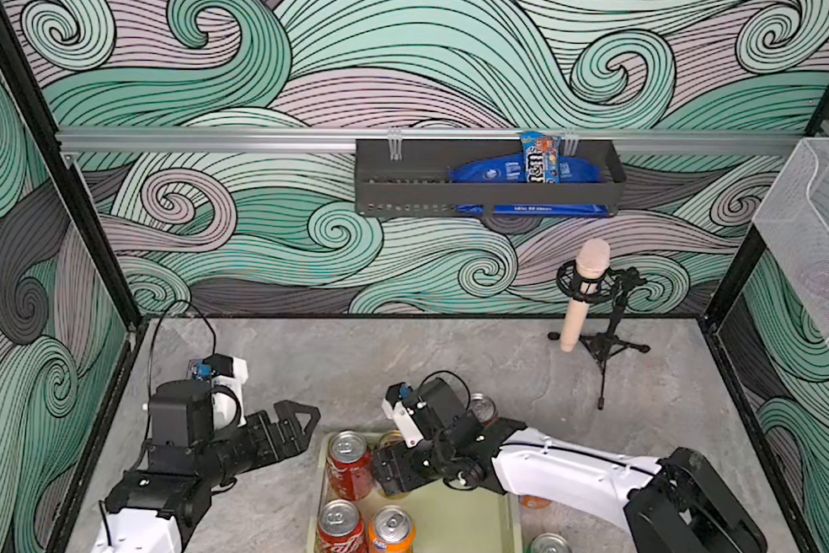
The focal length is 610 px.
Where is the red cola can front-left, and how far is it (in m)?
(341, 522), 0.830 m
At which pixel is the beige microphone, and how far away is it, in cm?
(595, 255), 91.7 cm
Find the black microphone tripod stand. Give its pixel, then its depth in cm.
(606, 295), 94.9 cm
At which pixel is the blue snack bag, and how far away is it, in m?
(576, 169), 0.939 m
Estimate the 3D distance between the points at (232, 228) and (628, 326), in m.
0.79
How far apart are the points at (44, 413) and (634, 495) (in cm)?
89.1
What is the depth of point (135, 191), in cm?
106.6
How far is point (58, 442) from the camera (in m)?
1.02
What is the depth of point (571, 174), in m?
0.93
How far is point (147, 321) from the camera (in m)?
1.25
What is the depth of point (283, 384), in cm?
113.0
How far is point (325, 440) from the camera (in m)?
0.95
